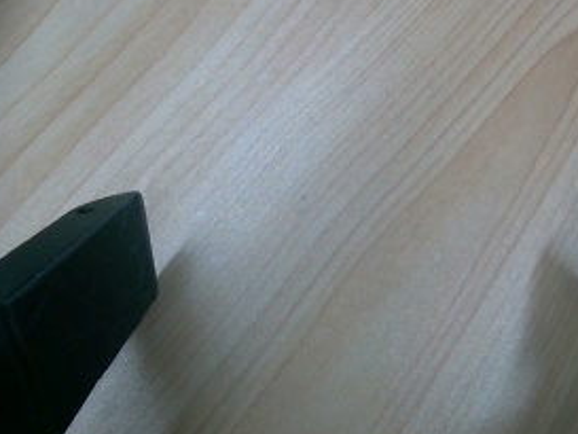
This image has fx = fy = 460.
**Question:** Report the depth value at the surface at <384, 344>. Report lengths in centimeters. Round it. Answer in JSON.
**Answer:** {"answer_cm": 9}

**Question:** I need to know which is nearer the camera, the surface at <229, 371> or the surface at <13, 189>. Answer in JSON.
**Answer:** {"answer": "surface at <229, 371>"}

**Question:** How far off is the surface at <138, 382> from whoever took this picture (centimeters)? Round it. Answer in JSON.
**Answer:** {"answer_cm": 9}

